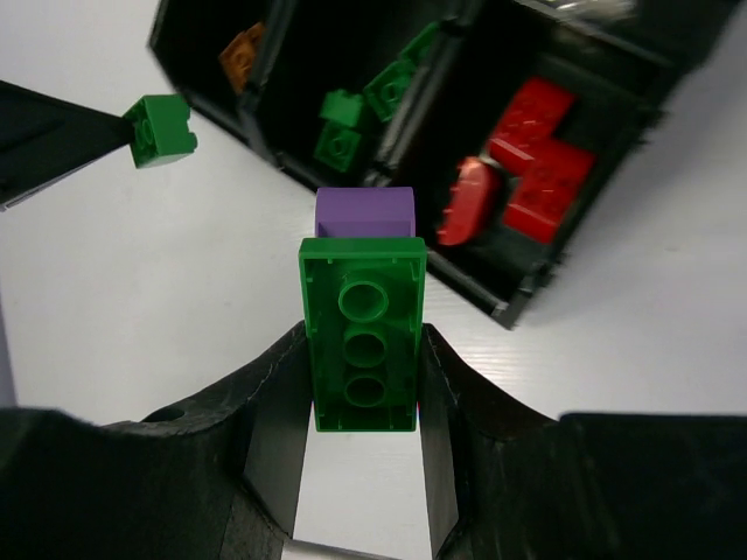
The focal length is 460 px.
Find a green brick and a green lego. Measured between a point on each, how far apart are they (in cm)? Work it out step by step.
Green brick: pixel (362, 285), depth ≈ 12.8 cm
Green lego: pixel (159, 117), depth ≈ 23.8 cm
Gap across the image ≈ 14.1 cm
Depth gap = 23.8 − 12.8 = 11.0 cm
Total distance = √(gap across the image² + depth gap²) = √(14.1² + 11.0²) = 17.9 cm
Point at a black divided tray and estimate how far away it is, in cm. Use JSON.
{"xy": [623, 64], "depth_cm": 24.6}
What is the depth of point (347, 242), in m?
0.12
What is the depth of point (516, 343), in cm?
34.2
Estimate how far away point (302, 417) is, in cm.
12.1
